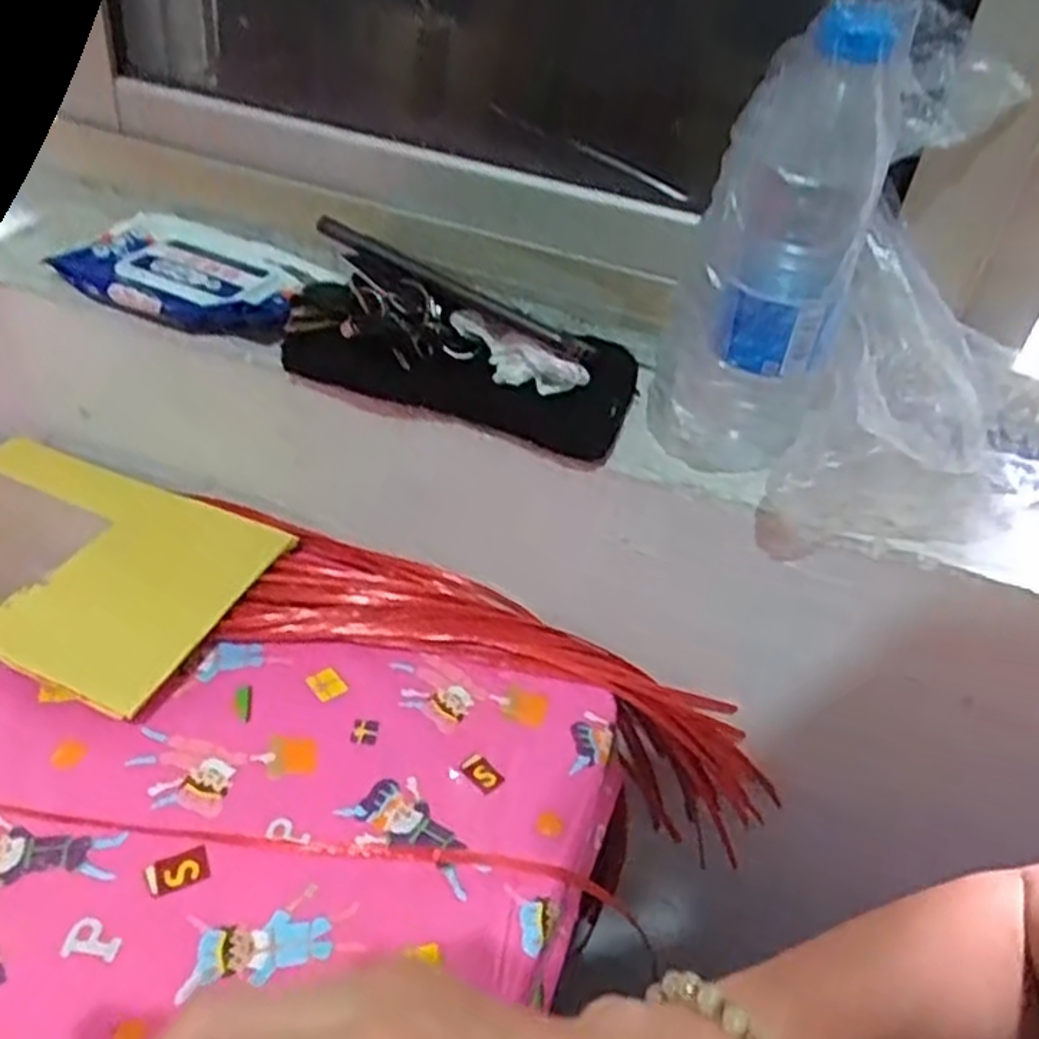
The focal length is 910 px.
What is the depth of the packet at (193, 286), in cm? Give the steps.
Edges: (45, 261), (283, 330)
Actual span ≈ 16.3 cm
Apparent span = sqrt((283 - 45)^2 + (330 - 261)^2) = 248 px
Depth = focal length * actual span / apparent span = 910 * 16.3 / 248 = 59.8 cm
